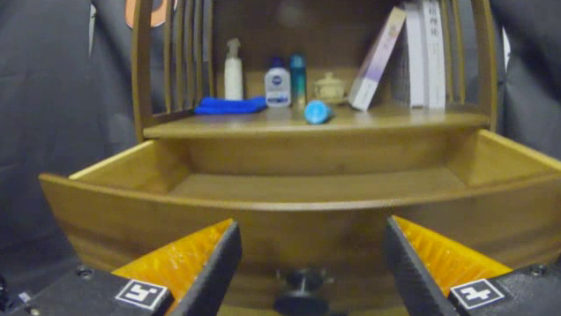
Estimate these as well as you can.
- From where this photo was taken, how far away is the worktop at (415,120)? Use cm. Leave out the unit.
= 37.5
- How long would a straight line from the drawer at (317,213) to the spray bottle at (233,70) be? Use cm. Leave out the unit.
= 58.5
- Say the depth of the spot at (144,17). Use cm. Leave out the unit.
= 36.7
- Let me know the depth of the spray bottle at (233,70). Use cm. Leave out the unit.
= 66.3
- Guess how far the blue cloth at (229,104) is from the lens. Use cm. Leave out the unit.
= 59.4
